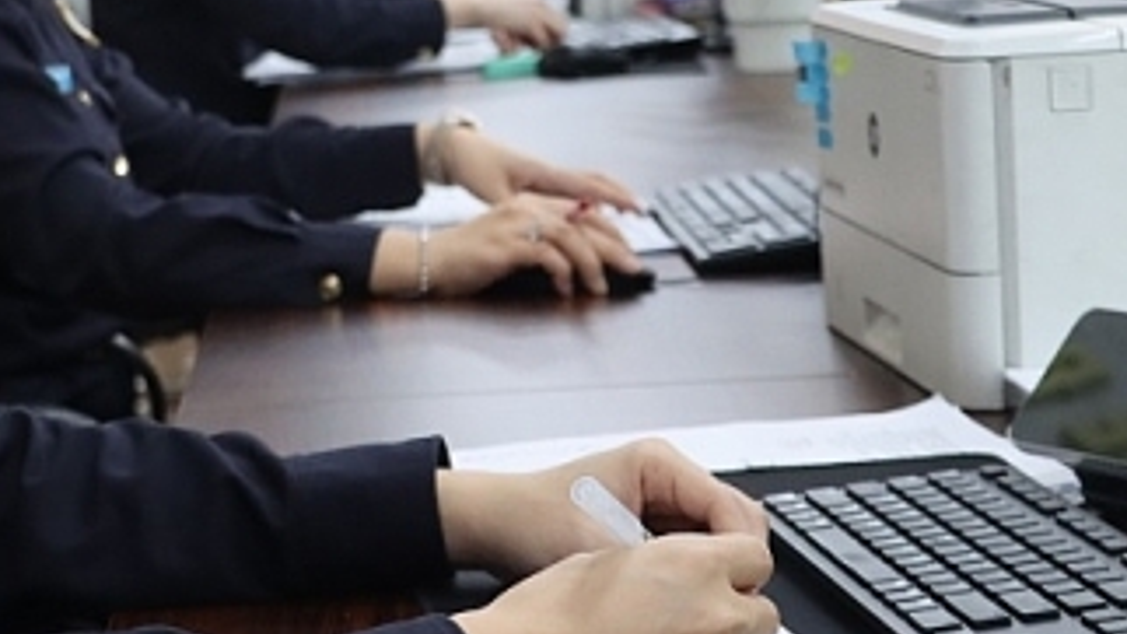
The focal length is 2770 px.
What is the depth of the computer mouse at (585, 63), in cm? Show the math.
Edges: (537, 61), (632, 61)
Physical size ≈ 13.3 cm
Size in the image = 632 − 537 = 95 px
Depth = focal length × physical size / size in the image = 2770 × 13.3 / 95 = 387.8 cm
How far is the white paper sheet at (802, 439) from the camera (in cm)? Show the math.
Edges: (450, 451), (1077, 478)
Physical size ≈ 36.2 cm
Size in the image = √((1077 − 450)² + (478 − 451)²) = 628 px
Depth = focal length × physical size / size in the image = 2770 × 36.2 / 628 = 159.7 cm
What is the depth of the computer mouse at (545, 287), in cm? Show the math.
Edges: (486, 287), (656, 287)
Physical size ≈ 14.0 cm
Size in the image = 656 − 486 = 170 px
Depth = focal length × physical size / size in the image = 2770 × 14.0 / 170 = 228.1 cm
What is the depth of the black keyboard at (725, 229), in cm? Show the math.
Edges: (651, 214), (817, 204)
Physical size ≈ 14.2 cm
Size in the image = √((817 − 651)² + (214 − 204)²) = 166 px
Depth = focal length × physical size / size in the image = 2770 × 14.2 / 166 = 237.0 cm
